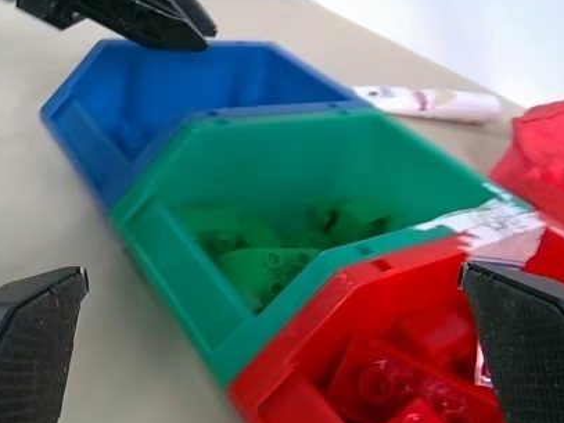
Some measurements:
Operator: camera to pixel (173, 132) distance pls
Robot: 0.271 m
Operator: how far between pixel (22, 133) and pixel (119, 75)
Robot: 0.086 m
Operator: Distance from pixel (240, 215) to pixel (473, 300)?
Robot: 0.218 m
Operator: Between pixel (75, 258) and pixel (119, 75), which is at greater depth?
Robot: Pixel (119, 75)
